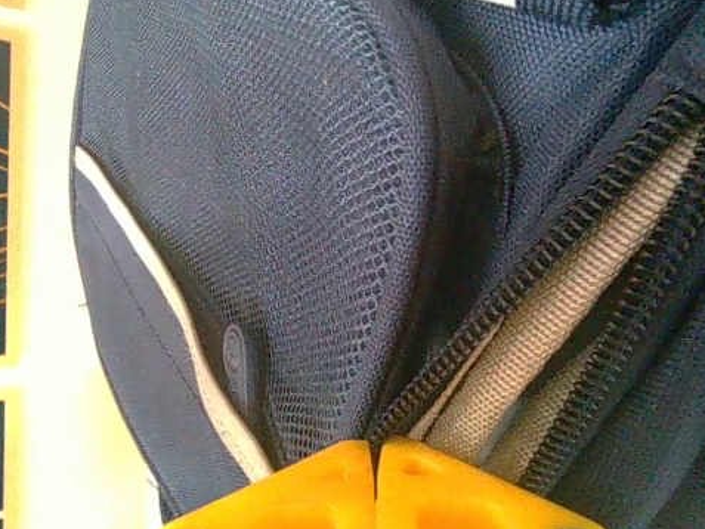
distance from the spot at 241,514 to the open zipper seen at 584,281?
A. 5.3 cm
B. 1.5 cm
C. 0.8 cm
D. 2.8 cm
A.
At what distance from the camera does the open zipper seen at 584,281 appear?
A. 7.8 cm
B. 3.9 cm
A.
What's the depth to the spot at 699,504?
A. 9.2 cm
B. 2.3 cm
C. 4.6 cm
A.
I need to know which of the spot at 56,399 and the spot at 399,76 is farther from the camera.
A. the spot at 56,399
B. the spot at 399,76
A.
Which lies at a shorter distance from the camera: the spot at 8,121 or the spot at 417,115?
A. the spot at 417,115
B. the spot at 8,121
A.
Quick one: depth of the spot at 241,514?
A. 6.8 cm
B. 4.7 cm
A.
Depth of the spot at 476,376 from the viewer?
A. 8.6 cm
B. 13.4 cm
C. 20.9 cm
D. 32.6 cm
A.
